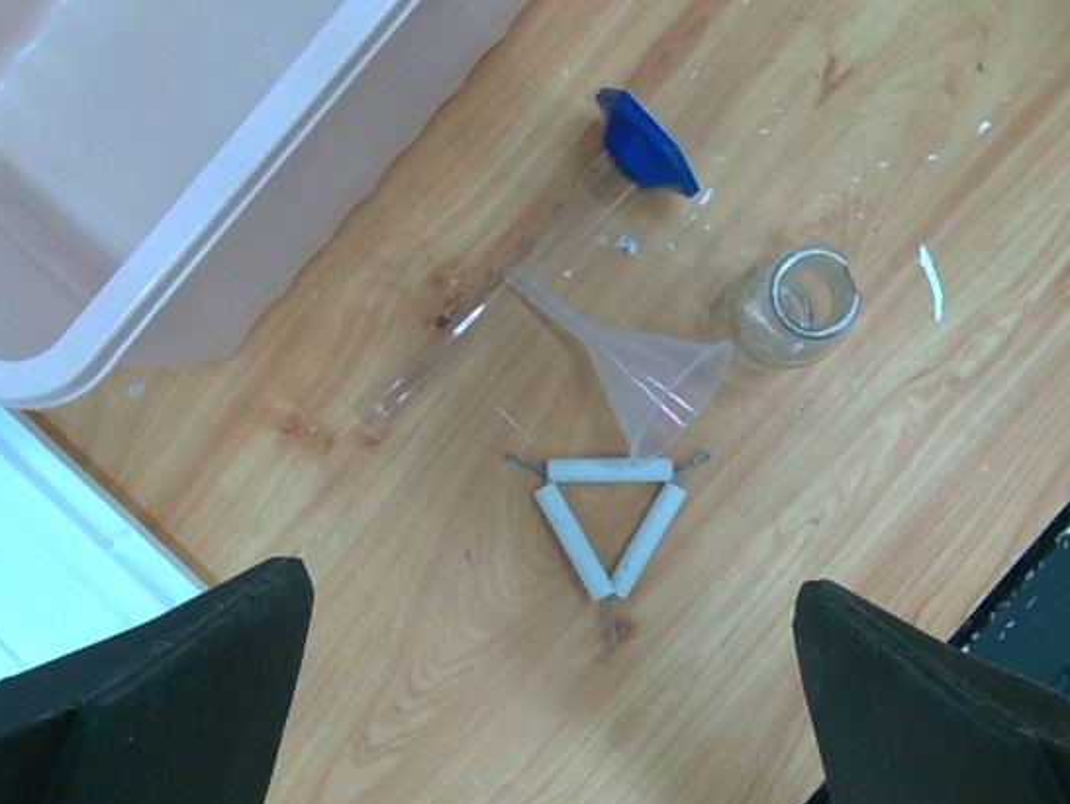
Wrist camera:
Before I do anything, I need to know how wide the small jar is.
A) 4.8 centimetres B) 6.7 centimetres
A)
Calculate the distance from the small jar located at 794,302 to the funnel located at 661,373.
A) 3.7 centimetres B) 11.5 centimetres C) 6.6 centimetres
C)
